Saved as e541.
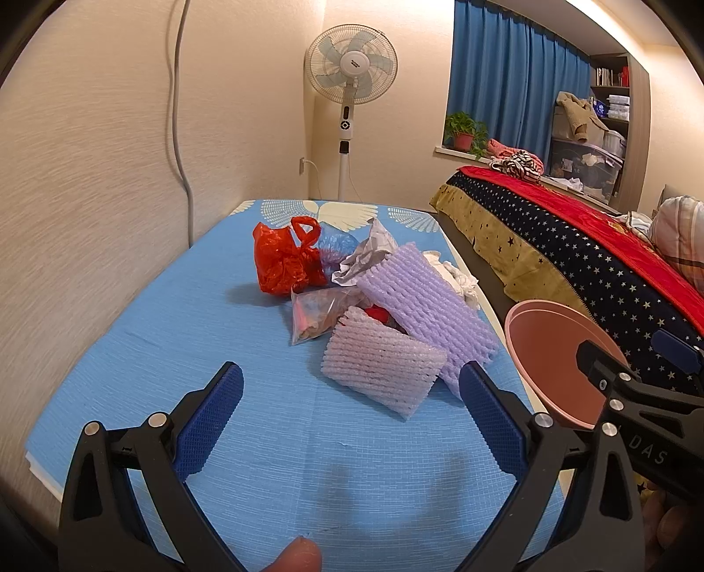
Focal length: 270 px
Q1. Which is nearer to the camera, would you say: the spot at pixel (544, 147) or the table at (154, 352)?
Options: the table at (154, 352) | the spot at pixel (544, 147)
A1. the table at (154, 352)

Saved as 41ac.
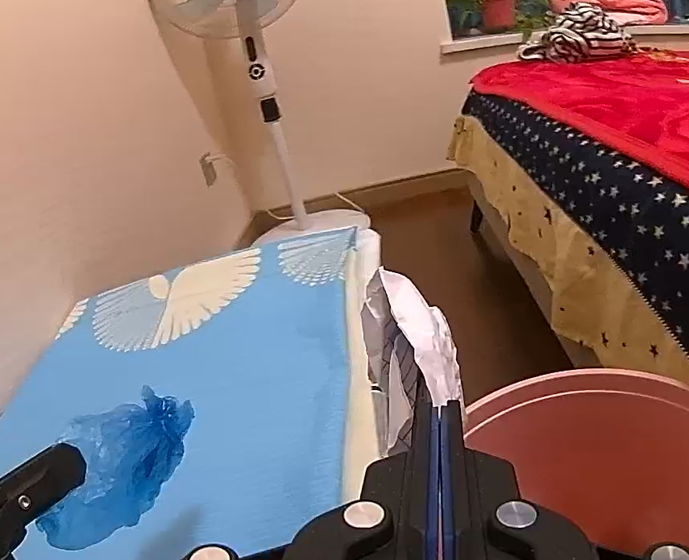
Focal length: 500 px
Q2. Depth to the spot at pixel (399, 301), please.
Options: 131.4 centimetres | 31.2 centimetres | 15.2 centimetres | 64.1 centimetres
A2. 15.2 centimetres

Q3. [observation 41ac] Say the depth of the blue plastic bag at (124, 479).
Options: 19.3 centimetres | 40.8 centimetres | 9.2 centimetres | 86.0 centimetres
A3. 19.3 centimetres

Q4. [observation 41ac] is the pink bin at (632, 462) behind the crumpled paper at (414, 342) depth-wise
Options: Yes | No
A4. Yes

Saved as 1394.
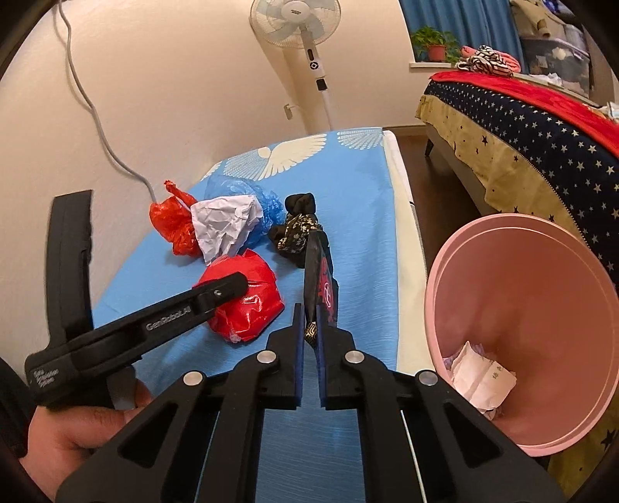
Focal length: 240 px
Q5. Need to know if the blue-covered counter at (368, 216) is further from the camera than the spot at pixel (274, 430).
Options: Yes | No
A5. Yes

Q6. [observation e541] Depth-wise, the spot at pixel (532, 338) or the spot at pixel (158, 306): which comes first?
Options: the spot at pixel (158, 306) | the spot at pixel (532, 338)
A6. the spot at pixel (158, 306)

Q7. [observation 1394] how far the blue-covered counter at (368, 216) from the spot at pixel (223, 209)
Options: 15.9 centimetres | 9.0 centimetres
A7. 15.9 centimetres

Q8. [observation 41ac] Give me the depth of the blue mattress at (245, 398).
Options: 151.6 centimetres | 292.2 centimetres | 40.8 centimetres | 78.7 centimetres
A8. 40.8 centimetres

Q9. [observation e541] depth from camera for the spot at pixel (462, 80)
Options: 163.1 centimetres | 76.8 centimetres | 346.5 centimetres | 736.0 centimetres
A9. 163.1 centimetres

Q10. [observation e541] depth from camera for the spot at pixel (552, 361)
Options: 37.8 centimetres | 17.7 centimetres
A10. 37.8 centimetres

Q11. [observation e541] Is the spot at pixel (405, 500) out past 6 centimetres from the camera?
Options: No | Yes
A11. Yes

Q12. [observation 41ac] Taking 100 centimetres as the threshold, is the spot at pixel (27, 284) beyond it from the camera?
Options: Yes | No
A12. No

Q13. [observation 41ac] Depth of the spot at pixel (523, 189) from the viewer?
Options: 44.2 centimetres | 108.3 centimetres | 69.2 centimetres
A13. 69.2 centimetres

